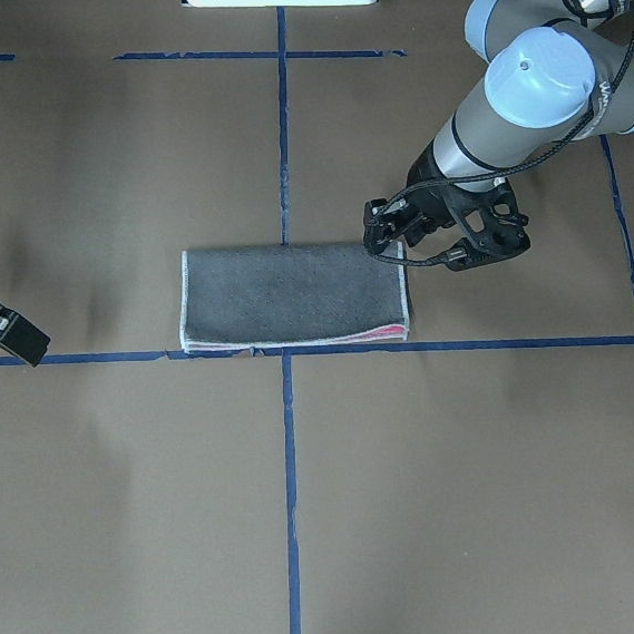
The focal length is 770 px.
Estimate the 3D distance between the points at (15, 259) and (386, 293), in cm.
42.0
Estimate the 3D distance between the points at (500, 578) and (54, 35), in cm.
83.3
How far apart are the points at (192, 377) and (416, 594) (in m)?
0.31
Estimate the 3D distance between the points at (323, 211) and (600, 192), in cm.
33.7
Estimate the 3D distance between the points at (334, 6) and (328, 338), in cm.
46.6
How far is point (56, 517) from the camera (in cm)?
75.6
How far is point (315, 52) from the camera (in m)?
1.00
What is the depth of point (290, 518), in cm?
76.5
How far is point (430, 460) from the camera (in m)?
0.79
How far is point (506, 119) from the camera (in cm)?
62.4
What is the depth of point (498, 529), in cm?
76.8
